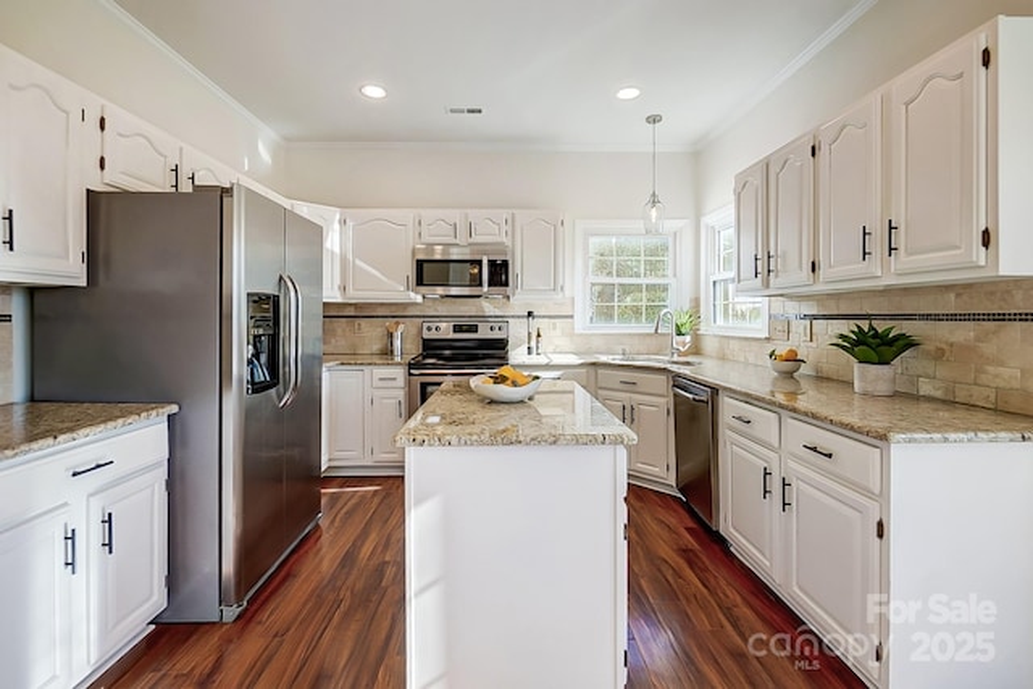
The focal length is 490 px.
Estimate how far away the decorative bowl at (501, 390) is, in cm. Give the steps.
Opposite edges: (469, 385), (539, 389)
Actual size ~ 27.8 cm
Size in the image = sqrt((539 - 469)**2 + (389 - 385)**2) = 70 px
Distance = focal length * actual size / size in the image = 490 * 27.8 / 70 = 194.6 cm
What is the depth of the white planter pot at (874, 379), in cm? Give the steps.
Opposite edges: (853, 379), (895, 379)
Actual size ~ 18.9 cm
Size in the image = 895 - 853 = 42 px
Distance = focal length * actual size / size in the image = 490 * 18.9 / 42 = 220.5 cm
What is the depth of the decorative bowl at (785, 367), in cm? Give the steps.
Opposite edges: (770, 364), (803, 363)
Actual size ~ 18.8 cm
Size in the image = sqrt((803 - 770)**2 + (364 - 363)**2) = 33 px
Distance = focal length * actual size / size in the image = 490 * 18.8 / 33 = 279.2 cm
